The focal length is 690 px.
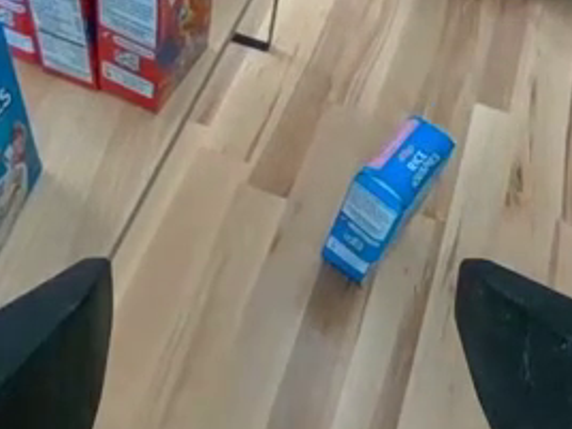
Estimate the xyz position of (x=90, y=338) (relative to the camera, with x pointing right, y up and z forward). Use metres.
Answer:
(-0.026, -0.017, 0.092)

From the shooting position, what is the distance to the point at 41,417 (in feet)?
0.249

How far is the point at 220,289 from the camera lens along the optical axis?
1.790ft

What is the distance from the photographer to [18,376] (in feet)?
0.227

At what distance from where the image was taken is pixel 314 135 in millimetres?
632

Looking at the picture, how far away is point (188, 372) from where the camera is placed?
20.05 inches

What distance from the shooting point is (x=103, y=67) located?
418 mm

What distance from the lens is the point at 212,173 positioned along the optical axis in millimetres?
597

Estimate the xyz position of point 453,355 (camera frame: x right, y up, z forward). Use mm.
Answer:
(126, -106, 545)

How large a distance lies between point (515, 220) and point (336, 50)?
0.778ft

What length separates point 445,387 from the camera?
53.1cm

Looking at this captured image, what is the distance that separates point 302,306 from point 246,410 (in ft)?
0.303

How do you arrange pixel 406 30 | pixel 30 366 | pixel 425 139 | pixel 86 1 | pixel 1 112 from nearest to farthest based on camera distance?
pixel 30 366 → pixel 1 112 → pixel 86 1 → pixel 425 139 → pixel 406 30

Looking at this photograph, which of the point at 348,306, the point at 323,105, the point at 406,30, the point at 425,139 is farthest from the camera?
the point at 406,30

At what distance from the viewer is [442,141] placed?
485 millimetres

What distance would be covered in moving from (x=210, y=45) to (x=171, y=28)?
0.281 ft

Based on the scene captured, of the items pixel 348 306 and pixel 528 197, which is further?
pixel 528 197

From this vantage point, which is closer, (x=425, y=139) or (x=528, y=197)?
(x=425, y=139)

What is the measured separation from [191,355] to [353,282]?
142 mm

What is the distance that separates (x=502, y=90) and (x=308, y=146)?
211mm

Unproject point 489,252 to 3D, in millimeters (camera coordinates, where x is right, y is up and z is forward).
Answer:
(168, -31, 594)

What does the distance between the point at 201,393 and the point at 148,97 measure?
0.218 meters

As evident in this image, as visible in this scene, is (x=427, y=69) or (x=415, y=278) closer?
(x=415, y=278)
